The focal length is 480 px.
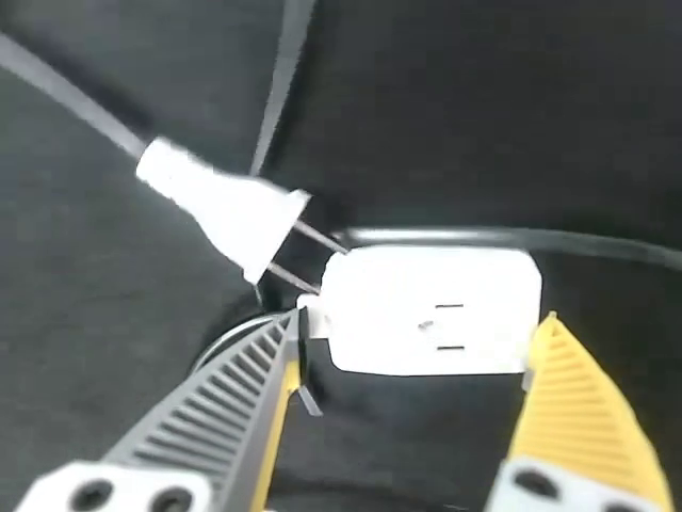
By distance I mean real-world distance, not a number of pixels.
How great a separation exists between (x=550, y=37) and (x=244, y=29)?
7.4cm

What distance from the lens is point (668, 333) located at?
0.134m

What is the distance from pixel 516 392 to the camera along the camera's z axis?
5.55 inches

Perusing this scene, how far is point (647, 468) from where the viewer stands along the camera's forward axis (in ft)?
0.247

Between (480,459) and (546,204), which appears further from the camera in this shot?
(480,459)

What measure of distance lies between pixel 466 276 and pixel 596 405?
0.036 meters

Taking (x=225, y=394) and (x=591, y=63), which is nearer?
(x=225, y=394)

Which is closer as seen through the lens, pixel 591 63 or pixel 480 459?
pixel 591 63

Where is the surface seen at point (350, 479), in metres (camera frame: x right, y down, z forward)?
(0.006, 0.071, 0.151)

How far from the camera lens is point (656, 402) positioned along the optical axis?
0.459 ft

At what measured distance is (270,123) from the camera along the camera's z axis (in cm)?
12.4

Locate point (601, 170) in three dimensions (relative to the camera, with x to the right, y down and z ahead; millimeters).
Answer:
(69, -20, 124)

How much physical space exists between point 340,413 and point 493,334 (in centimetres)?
5.4

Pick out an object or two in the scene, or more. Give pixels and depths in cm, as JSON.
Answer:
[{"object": "white outlet socket", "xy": [432, 309], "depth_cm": 11.5}, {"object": "white two-prong plug", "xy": [225, 208], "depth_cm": 11.1}]

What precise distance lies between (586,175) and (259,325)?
0.314ft

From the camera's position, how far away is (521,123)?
0.122 metres

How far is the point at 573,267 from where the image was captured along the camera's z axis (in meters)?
0.131

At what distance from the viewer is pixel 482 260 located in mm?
113
